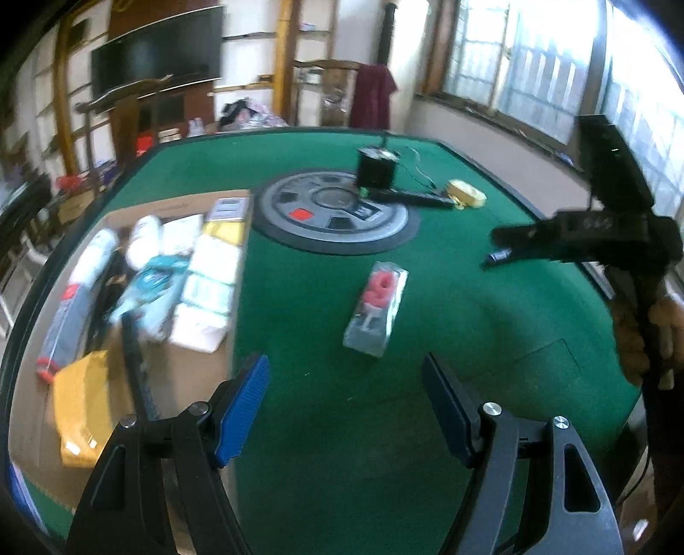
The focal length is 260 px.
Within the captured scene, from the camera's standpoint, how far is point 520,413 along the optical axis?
6.06 inches

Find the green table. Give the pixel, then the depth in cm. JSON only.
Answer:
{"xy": [342, 427], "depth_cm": 14.5}

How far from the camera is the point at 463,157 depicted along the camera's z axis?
582 mm

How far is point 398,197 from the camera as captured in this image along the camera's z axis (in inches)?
13.25

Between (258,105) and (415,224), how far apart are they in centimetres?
168.2

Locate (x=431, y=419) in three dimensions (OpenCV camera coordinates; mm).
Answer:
(59, 86, 152)

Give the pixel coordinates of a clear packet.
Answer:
[376,308]

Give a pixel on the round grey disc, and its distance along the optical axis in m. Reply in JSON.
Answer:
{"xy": [338, 214], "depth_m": 0.302}

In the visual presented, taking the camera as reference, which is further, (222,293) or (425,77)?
(425,77)

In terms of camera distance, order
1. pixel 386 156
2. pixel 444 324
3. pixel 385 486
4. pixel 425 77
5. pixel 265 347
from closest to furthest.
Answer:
pixel 385 486
pixel 265 347
pixel 444 324
pixel 386 156
pixel 425 77

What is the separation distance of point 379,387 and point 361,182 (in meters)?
0.281

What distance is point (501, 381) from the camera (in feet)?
0.569

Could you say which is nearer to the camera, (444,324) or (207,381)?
(207,381)

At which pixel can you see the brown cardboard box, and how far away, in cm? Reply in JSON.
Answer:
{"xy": [180, 367], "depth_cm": 14.9}

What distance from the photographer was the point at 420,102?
1.569 m

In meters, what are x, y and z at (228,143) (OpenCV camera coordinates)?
(-0.259, -0.334, 0.488)

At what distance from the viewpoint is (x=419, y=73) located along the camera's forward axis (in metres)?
1.402

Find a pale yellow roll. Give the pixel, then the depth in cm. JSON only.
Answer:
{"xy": [466, 194], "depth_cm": 37.0}

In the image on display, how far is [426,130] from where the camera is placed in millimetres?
1595

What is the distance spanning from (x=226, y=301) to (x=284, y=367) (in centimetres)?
5.9

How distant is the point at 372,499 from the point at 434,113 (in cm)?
203.2

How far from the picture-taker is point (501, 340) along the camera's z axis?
20.1 cm
